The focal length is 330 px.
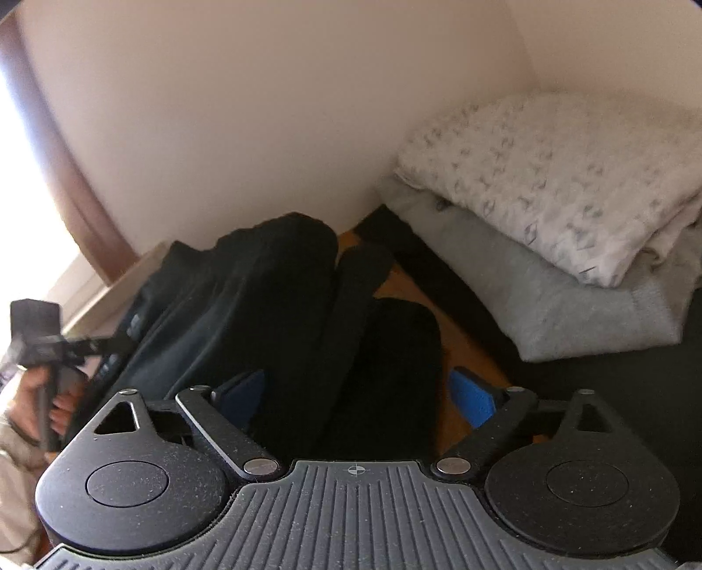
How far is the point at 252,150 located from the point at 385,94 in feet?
0.504

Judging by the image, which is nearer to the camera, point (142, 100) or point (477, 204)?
point (477, 204)

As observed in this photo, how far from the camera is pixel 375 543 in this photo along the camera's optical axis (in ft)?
0.126

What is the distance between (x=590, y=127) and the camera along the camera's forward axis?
154mm

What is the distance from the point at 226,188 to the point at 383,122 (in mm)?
182

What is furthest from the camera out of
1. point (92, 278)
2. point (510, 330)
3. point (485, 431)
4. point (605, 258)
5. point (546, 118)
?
point (92, 278)

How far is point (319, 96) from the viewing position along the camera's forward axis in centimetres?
29.1

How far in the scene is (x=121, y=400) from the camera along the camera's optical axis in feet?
0.221

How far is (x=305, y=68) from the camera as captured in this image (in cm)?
27.3

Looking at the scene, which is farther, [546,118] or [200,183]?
[200,183]

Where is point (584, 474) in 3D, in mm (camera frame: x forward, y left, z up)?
(45, -44, -34)

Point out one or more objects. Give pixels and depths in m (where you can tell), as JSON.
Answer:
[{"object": "pale wall", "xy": [263, 109], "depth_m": 0.287}, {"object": "grey garment", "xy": [571, 307], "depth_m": 0.110}, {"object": "dark cloth", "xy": [614, 394]}]

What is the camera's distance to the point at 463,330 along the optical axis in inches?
6.93

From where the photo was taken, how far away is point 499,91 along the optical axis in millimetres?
307

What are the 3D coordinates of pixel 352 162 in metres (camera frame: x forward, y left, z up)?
(0.328, 0.006, 0.145)

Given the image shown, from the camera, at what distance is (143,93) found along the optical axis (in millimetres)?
243

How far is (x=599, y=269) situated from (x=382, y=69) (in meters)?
0.307

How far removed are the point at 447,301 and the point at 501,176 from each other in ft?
0.267
